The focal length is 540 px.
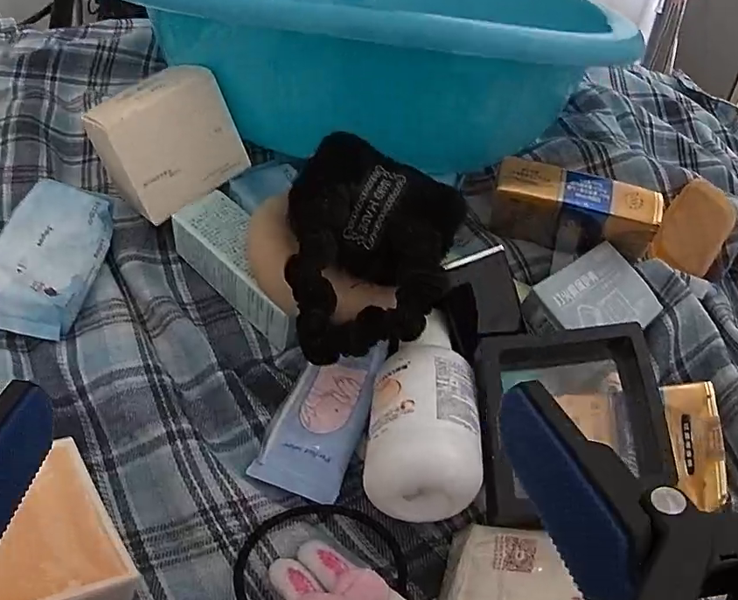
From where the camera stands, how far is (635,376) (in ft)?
0.629

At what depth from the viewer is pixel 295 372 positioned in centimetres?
22.1

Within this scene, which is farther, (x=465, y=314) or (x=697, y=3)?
(x=697, y=3)

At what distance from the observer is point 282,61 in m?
0.212

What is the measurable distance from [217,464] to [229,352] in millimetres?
56

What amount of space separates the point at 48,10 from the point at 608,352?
89.2cm

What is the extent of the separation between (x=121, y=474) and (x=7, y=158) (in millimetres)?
196

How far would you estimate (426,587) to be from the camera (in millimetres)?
174

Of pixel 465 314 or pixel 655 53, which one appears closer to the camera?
pixel 465 314

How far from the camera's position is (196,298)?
0.240 meters

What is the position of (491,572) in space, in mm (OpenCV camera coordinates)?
(42, 88, 156)

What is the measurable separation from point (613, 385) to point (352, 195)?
0.130m

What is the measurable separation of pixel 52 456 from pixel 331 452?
96 millimetres

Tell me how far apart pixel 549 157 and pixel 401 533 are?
0.224 m

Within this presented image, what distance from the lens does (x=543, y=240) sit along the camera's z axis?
0.277 m

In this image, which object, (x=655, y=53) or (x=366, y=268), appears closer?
(x=366, y=268)

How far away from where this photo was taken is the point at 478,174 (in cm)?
30.2

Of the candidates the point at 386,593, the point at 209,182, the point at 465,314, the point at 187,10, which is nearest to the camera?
the point at 386,593

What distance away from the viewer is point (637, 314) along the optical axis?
231 mm

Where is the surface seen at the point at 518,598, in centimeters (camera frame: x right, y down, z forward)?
(5.2, 9.8, 15.2)

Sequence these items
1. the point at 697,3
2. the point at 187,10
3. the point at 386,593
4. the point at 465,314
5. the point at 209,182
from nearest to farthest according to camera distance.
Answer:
1. the point at 386,593
2. the point at 187,10
3. the point at 465,314
4. the point at 209,182
5. the point at 697,3

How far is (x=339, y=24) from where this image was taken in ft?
0.564

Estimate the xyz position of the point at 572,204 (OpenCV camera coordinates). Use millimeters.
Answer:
(97, -42, 239)
